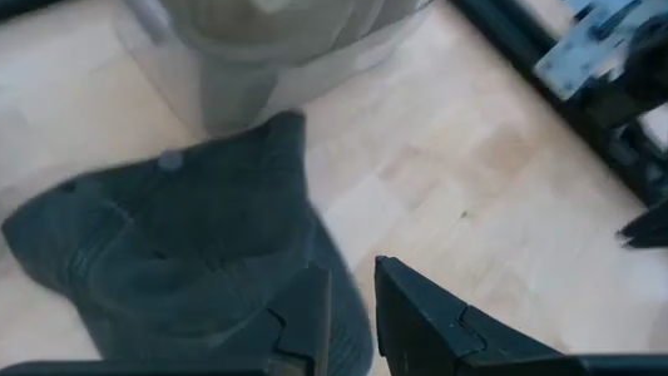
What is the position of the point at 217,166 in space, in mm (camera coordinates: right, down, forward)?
(-83, -15, 284)

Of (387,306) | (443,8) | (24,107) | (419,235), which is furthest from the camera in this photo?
(443,8)

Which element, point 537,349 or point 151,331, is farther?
point 151,331

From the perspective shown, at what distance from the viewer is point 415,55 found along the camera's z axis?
1.362ft

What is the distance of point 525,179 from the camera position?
1.319 feet

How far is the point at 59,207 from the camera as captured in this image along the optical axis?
0.21 m

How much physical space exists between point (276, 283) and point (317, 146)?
0.13 meters

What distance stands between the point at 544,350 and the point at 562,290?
0.35 meters

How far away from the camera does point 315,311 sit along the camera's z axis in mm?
73

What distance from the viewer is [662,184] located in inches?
17.15

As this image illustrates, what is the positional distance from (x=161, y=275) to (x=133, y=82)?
0.537 ft

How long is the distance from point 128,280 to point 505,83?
0.41 m

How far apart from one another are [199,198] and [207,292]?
7.7 cm

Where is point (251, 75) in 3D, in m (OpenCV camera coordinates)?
(-0.051, -0.068, 0.247)

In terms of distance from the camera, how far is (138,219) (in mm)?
243

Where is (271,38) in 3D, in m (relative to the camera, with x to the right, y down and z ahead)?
(-0.034, -0.080, 0.217)

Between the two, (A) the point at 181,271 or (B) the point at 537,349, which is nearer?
(B) the point at 537,349

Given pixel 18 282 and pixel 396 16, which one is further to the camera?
pixel 396 16

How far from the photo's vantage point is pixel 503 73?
45.1cm

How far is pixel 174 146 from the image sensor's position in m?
0.29

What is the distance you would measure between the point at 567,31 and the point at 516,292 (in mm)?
328

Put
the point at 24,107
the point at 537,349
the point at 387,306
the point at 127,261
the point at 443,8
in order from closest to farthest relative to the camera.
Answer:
the point at 537,349, the point at 387,306, the point at 127,261, the point at 24,107, the point at 443,8

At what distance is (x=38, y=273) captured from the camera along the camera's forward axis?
21.6 centimetres
